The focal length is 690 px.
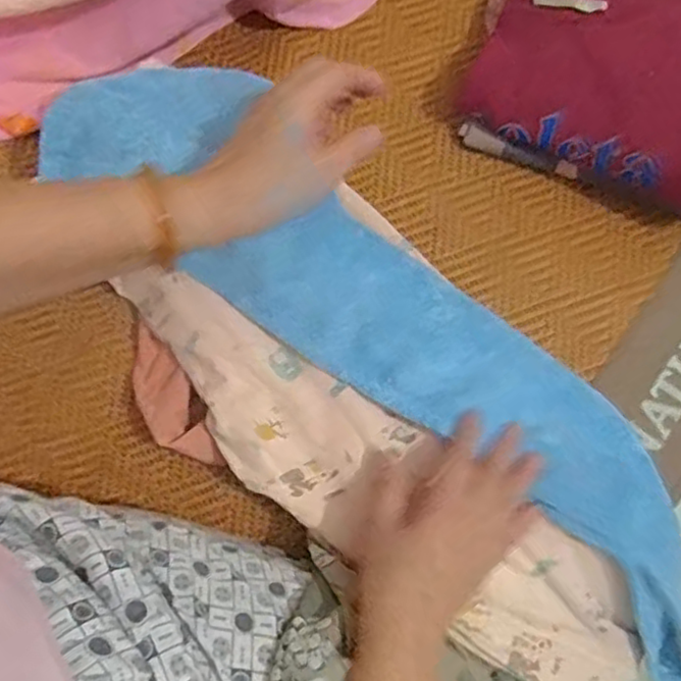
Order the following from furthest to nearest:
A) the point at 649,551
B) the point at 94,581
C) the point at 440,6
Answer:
the point at 440,6
the point at 649,551
the point at 94,581

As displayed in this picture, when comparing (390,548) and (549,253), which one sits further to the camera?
(549,253)

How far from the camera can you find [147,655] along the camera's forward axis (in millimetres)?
368

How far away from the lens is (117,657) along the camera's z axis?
0.358 metres

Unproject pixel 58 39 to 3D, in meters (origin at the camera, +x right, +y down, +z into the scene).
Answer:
(-0.217, -0.234, 0.557)

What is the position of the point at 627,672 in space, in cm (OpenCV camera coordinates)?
(20.3, 23.5, 46.6)

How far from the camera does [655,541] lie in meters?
0.455

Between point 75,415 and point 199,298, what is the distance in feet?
0.469

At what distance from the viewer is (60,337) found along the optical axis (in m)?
0.551

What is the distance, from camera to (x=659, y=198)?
1.608 feet

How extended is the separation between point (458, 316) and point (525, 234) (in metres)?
0.116

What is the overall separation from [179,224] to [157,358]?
0.165 m

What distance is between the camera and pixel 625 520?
45.6 centimetres

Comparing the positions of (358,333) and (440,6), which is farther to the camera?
(440,6)

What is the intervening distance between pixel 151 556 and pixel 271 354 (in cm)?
15.2

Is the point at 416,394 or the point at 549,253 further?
the point at 549,253

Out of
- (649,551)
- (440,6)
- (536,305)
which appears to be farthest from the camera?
(440,6)

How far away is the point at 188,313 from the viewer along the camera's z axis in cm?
49.6

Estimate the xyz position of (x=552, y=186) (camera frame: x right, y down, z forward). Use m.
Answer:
(0.172, -0.125, 0.547)

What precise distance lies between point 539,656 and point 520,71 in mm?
431

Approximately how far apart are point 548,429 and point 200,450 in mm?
251

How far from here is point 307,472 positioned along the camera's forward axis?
47.8 centimetres

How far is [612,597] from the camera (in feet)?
1.489
